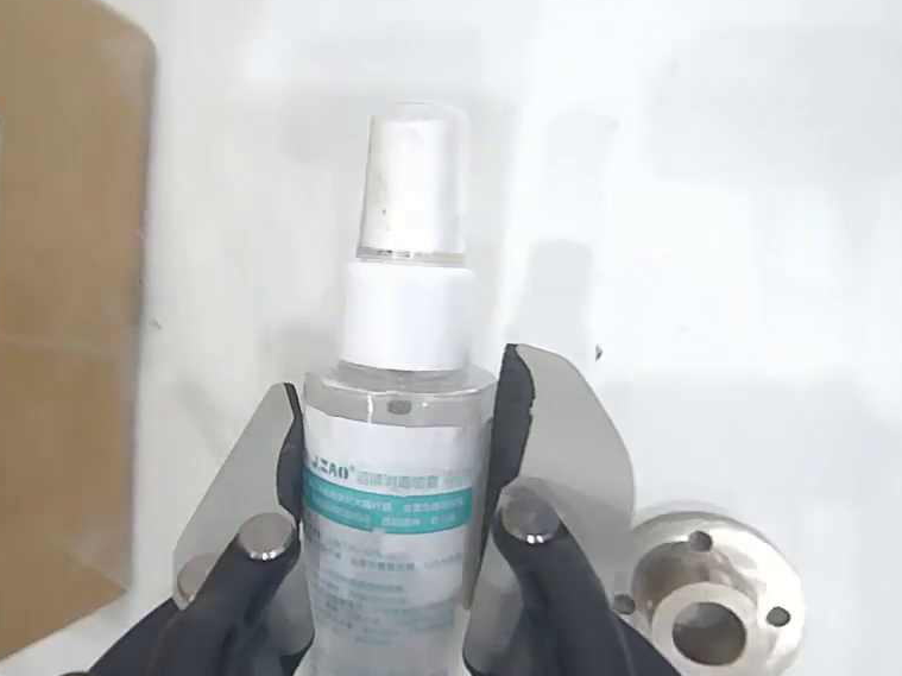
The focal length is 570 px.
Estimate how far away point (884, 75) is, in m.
0.146
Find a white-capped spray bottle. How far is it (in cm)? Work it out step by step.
Position in the image: (395, 425)
Edge pixels: (304, 430), (487, 444)
Size in the image = √((487 - 304)² + (444 - 430)²) = 184 px
Actual size ≈ 3.3 cm
Depth = focal length × actual size / size in the image = 570 × 3.3 / 184 = 10.2 cm
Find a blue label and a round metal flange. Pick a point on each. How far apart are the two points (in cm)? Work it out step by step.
Blue label: pixel (373, 512), depth ≈ 10.0 cm
Round metal flange: pixel (717, 595), depth ≈ 15.6 cm
Gap in the image plane ≈ 9.9 cm
Depth gap = 15.6 - 10.0 = 5.6 cm
Straight-line distance = √(gap in the image plane² + depth gap²) = √(9.9² + 5.6²) = 11.4 cm
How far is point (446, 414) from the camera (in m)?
0.097
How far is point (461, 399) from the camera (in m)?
0.098
